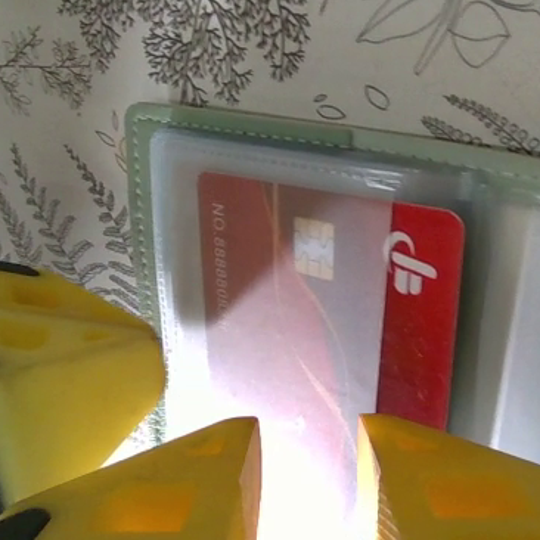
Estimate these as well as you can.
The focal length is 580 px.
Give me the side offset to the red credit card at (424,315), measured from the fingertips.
right: 1.9 centimeters
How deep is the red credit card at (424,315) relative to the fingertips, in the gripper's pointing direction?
roughly 1.1 centimeters
